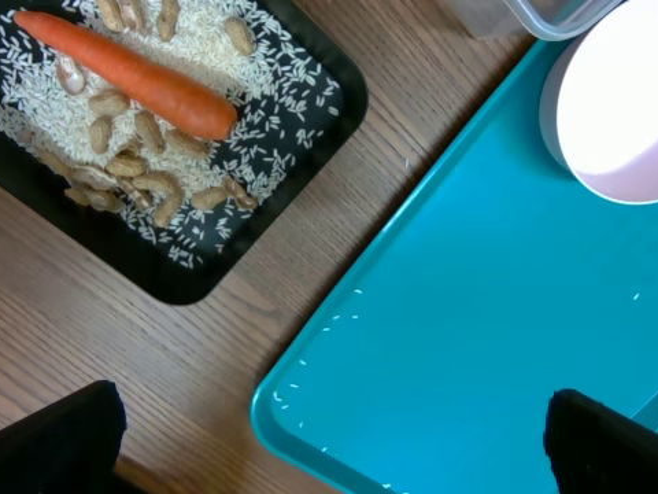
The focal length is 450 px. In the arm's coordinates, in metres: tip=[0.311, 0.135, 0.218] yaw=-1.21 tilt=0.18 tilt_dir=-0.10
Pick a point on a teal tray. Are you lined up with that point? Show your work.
Teal tray: at (524, 290)
Going straight down, the gripper lands at: (308, 203)
Offset right in the picture ≈ 0.163 m
Offset up in the picture ≈ -0.067 m
Picture right, in the arm's axes = (cos(yaw), sin(yaw)) = (cos(-1.21), sin(-1.21)) = (0.353, -0.936)
Picture up, in the arm's axes = (-sin(yaw), cos(yaw)) = (0.936, 0.353)
Move = offset right × picture right + offset up × picture up = 0.163 × (0.353, -0.936) + (-0.067) × (0.936, 0.353) = (-0.005, -0.176) m
New position = tip + move = (0.311, 0.135) + (-0.005, -0.176) = (0.306, -0.041) m
Length of the move = √((-0.005)² + (-0.176)²) = 0.176 m
Lined up (within 0.02 m)? 0.176 ≥ 0.02, so no
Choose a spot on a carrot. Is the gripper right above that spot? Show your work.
Carrot: at (187, 103)
Going straight down, the gripper lands at: (308, 203)
Offset right in the picture ≈ -0.071 m
Offset up in the picture ≈ 0.065 m
Picture right, in the arm's axes = (cos(yaw), sin(yaw)) = (cos(-1.21), sin(-1.21)) = (0.353, -0.936)
Picture up, in the arm's axes = (-sin(yaw), cos(yaw)) = (0.936, 0.353)
Move = offset right × picture right + offset up × picture up = -0.071 × (0.353, -0.936) + 0.065 × (0.936, 0.353) = (0.036, 0.089) m
New position = tip + move = (0.311, 0.135) + (0.036, 0.089) = (0.347, 0.224) m
Length of the move = √(0.036² + 0.089²) = 0.096 m
Lined up (within 0.02 m)? 0.096 ≥ 0.02, so no
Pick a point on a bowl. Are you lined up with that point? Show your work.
Bowl: at (653, 84)
Going straight down, the gripper lands at: (308, 203)
Offset right in the picture ≈ 0.223 m
Offset up in the picture ≈ 0.081 m
Picture right, in the arm's axes = (cos(yaw), sin(yaw)) = (cos(-1.21), sin(-1.21)) = (0.353, -0.936)
Picture up, in the arm's axes = (-sin(yaw), cos(yaw)) = (0.936, 0.353)
Move = offset right × picture right + offset up × picture up = 0.223 × (0.353, -0.936) + 0.081 × (0.936, 0.353) = (0.155, -0.180) m
New position = tip + move = (0.311, 0.135) + (0.155, -0.180) = (0.466, -0.045) m
Length of the move = √(0.155² + (-0.180)²) = 0.238 m
Lined up (within 0.02 m)? 0.238 ≥ 0.02, so no
